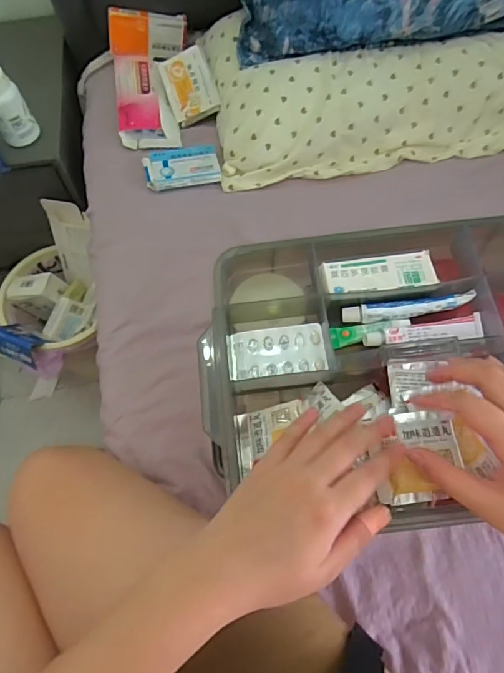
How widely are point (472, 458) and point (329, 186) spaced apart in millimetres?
487

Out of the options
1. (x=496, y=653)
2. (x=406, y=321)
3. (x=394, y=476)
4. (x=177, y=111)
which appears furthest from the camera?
(x=177, y=111)

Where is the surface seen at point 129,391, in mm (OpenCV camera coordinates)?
(-152, 68, 566)

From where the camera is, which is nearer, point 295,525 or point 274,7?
point 295,525

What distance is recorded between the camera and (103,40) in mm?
775

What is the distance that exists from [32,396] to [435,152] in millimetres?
931

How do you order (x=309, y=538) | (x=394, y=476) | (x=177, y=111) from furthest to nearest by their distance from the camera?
(x=177, y=111) → (x=394, y=476) → (x=309, y=538)

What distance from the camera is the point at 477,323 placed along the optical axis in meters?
0.418

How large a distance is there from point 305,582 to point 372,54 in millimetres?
740

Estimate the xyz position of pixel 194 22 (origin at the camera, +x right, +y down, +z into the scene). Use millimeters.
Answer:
(-97, -529, 772)

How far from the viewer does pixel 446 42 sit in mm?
712

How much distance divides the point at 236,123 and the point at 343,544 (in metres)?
0.609

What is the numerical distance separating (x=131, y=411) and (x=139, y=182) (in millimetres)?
354

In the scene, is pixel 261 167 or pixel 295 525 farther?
pixel 261 167

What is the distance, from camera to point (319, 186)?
2.312ft

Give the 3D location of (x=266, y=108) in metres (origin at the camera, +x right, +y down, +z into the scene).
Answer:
(0.022, -0.340, 0.681)

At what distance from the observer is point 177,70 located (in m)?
0.732

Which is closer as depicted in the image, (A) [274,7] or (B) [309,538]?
(B) [309,538]

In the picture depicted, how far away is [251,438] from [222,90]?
58.4 centimetres

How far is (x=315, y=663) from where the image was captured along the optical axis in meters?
0.375

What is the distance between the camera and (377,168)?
0.725 meters

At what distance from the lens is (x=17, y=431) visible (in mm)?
990

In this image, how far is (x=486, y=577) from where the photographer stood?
1.605 feet
